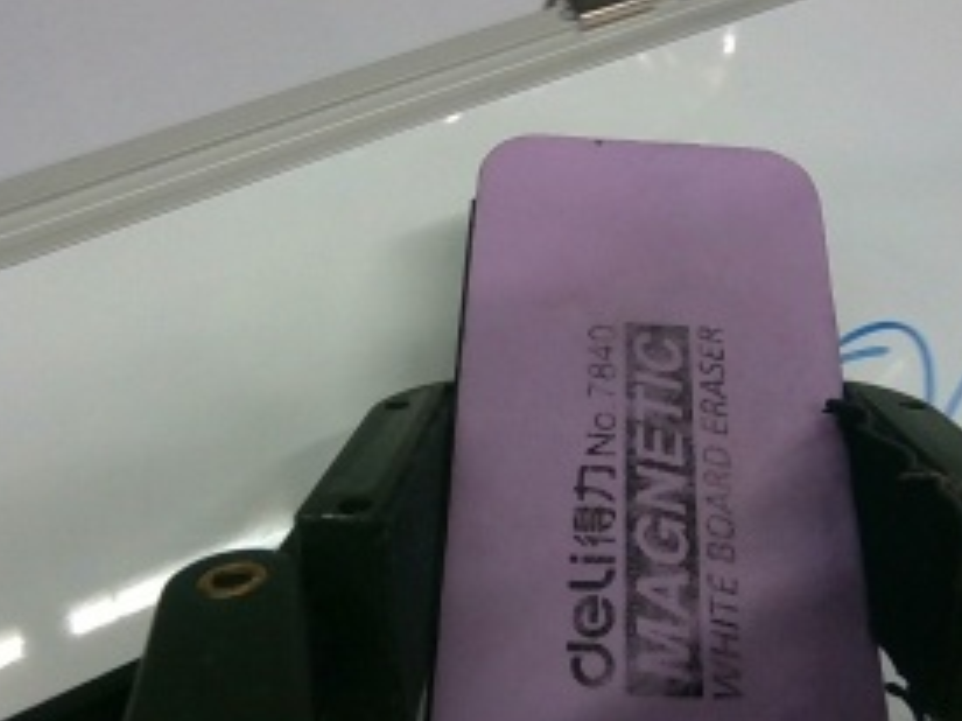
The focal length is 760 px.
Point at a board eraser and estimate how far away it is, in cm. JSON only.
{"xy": [659, 694], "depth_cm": 7.4}
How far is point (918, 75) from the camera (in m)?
0.161
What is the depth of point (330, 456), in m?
0.119
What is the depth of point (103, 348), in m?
0.124
